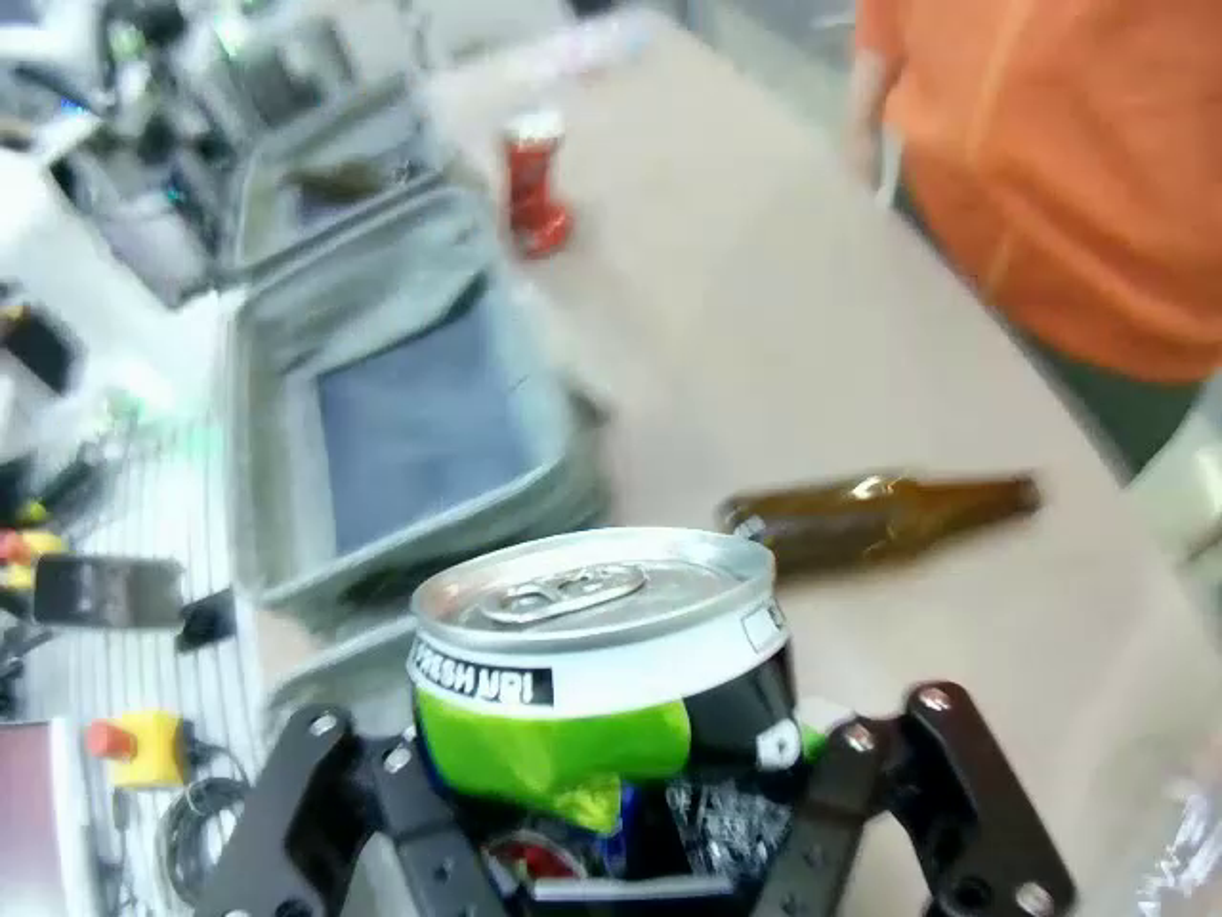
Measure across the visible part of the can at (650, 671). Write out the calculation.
True span ≈ 6.0 cm
Endpoints: (417, 712), (788, 648)
Span in pixels = sqrt((788 - 417)^2 + (712 - 648)^2) = 376 px
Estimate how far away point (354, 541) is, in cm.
46.4
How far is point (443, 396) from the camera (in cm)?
51.6
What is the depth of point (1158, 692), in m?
0.307
